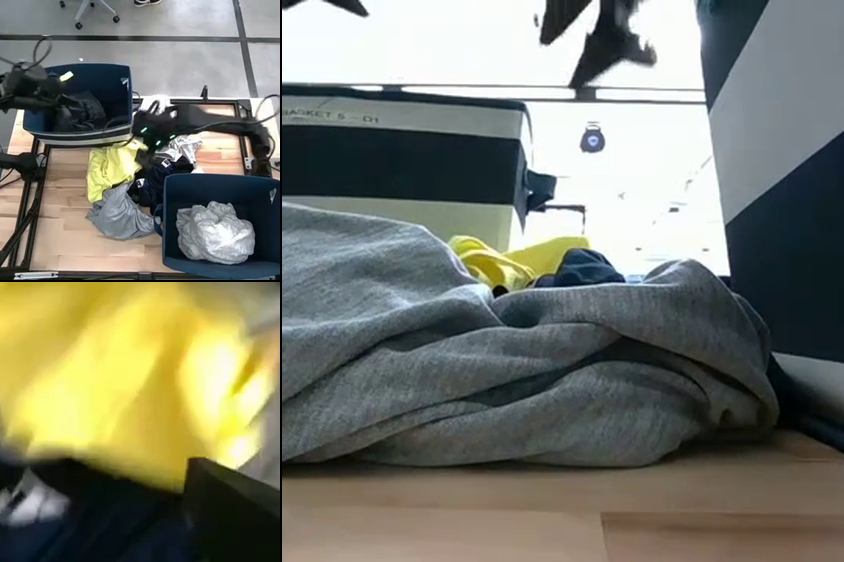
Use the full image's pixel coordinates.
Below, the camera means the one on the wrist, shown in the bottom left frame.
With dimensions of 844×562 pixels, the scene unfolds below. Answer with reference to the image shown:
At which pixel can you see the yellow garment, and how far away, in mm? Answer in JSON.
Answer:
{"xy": [85, 359], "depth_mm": 266}

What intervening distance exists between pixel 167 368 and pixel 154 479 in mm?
79

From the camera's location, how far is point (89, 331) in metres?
0.269

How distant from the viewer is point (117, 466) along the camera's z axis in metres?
0.316

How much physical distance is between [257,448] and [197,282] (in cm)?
13.5

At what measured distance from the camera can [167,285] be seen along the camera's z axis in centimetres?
26.7

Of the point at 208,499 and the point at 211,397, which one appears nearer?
the point at 208,499

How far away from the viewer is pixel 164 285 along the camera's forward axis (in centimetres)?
26.7

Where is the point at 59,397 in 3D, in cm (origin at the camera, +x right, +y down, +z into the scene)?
(-5.0, -1.6, 26.9)

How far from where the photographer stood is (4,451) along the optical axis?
294mm

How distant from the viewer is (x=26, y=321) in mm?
284

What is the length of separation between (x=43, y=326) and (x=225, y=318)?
0.370ft

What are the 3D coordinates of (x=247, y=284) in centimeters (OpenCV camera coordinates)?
(5.5, -7.4, 24.4)

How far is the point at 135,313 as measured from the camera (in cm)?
26.4

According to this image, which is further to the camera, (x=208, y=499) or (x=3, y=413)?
(x=3, y=413)

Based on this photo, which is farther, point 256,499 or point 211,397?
point 211,397

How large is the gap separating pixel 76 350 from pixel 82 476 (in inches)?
3.74

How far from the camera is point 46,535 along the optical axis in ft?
0.978
